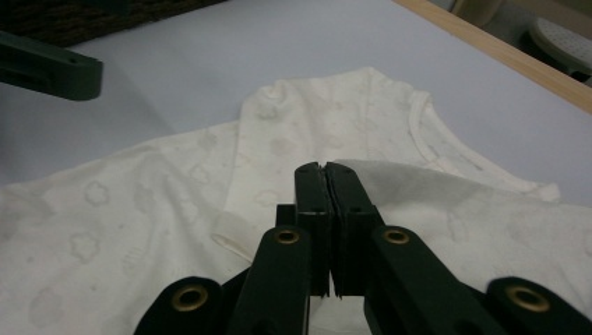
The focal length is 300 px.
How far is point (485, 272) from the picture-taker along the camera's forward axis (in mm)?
184

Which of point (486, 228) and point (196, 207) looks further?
point (486, 228)

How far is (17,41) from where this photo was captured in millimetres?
130

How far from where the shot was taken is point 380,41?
0.33m

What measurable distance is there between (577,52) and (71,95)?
6.196 ft

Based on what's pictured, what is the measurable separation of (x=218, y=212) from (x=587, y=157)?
306mm

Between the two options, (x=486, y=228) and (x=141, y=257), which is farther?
(x=486, y=228)

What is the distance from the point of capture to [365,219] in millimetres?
77

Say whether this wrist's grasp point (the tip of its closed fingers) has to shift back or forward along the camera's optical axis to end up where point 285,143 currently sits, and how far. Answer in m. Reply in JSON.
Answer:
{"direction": "forward", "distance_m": 0.100}

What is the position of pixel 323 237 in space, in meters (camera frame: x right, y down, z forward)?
(0.008, 0.019, 0.080)

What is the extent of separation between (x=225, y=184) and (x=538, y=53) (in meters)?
1.89

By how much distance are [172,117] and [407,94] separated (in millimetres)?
199

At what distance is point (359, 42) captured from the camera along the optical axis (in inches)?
12.68

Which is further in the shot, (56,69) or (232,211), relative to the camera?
(232,211)

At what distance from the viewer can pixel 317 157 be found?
0.707 ft

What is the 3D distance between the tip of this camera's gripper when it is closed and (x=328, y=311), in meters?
0.08

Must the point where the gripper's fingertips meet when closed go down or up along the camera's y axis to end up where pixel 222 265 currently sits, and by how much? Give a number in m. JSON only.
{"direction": "down", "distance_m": 0.043}

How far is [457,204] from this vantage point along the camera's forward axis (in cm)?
20.5

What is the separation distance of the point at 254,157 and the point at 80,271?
0.389ft

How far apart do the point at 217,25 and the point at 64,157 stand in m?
0.19

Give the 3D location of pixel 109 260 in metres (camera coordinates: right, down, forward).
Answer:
(-0.102, 0.051, 0.165)

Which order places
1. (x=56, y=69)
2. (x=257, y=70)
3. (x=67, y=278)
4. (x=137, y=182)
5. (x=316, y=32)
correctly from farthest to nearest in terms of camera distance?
(x=316, y=32) → (x=257, y=70) → (x=137, y=182) → (x=67, y=278) → (x=56, y=69)

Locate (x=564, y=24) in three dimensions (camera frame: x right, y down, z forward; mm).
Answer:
(934, -497, 1043)

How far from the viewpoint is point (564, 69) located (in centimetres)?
140.8

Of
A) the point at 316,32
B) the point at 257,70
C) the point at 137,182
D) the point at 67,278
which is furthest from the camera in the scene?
the point at 316,32

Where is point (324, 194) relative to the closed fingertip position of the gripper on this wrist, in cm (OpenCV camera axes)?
(0.0, 0.0, -2.2)

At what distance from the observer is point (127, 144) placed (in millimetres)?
214
